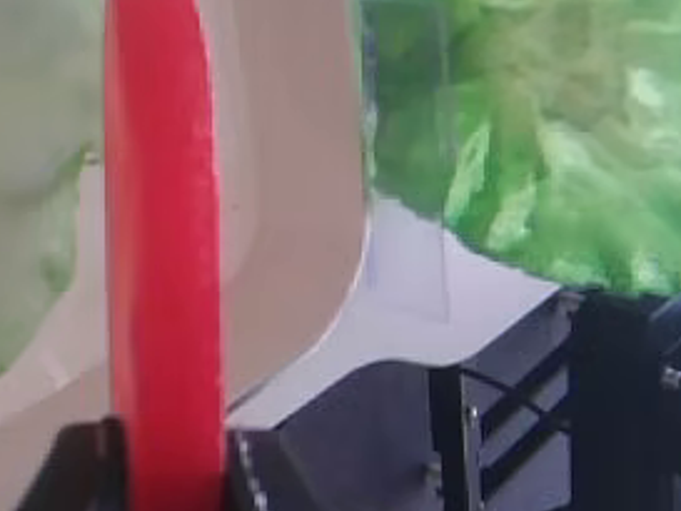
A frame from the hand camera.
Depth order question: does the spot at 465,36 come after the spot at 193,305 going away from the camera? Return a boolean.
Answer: True
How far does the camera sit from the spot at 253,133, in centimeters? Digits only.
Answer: 26.9
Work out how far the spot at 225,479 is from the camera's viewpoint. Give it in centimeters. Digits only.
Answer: 10.5
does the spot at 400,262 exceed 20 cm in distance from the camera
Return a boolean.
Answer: True
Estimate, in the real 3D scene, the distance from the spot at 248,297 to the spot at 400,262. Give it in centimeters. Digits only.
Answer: 5.1
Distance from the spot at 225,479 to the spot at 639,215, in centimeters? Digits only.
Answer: 21.0
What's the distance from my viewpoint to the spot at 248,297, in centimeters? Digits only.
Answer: 27.3
